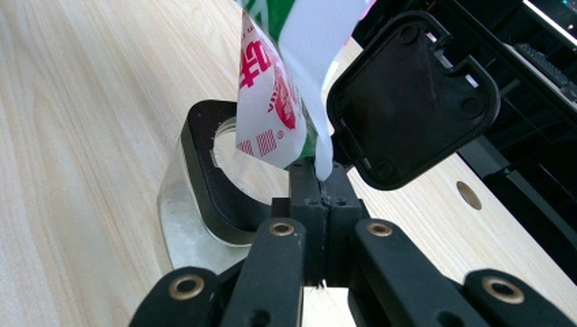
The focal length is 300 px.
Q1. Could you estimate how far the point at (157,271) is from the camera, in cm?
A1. About 16.8 cm

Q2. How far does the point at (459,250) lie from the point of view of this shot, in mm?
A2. About 338 mm

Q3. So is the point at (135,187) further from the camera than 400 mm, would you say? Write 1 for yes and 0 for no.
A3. 0

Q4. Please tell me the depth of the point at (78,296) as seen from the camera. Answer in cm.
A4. About 14.4 cm

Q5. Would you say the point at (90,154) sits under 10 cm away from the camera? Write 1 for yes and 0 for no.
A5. 0

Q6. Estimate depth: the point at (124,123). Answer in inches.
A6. About 8.4 in

